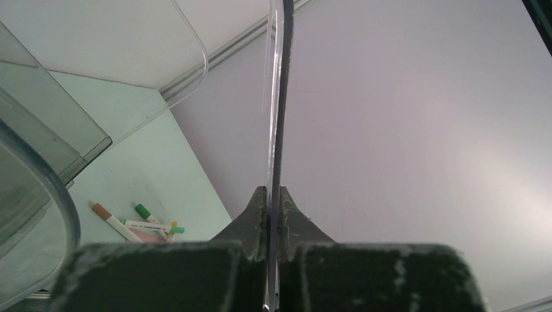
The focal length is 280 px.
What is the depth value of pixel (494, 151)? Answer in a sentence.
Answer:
Pixel (494, 151) sits 722 mm from the camera.
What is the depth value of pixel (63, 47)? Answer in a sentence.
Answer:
Pixel (63, 47) sits 472 mm from the camera.
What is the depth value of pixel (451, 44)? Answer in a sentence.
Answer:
Pixel (451, 44) sits 710 mm from the camera.
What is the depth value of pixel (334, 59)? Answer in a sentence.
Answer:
Pixel (334, 59) sits 771 mm from the camera.
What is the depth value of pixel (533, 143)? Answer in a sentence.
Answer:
Pixel (533, 143) sits 702 mm from the camera.
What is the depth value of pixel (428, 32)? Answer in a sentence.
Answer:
Pixel (428, 32) sits 716 mm from the camera.
